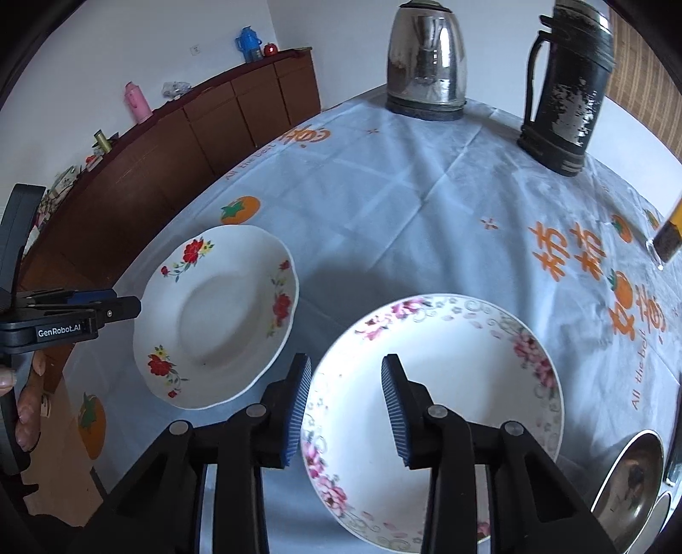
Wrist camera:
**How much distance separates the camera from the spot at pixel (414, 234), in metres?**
Close to 0.245 metres.

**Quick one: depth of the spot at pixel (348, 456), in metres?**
It's roughly 0.149 metres from the lens.

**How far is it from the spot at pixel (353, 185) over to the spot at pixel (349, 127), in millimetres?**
Somewhere around 172 millimetres.

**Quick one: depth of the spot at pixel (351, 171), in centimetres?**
Roughly 30.7 centimetres.

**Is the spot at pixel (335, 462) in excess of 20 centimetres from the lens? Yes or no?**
No

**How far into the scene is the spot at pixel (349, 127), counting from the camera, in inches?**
It's 14.8 inches away.

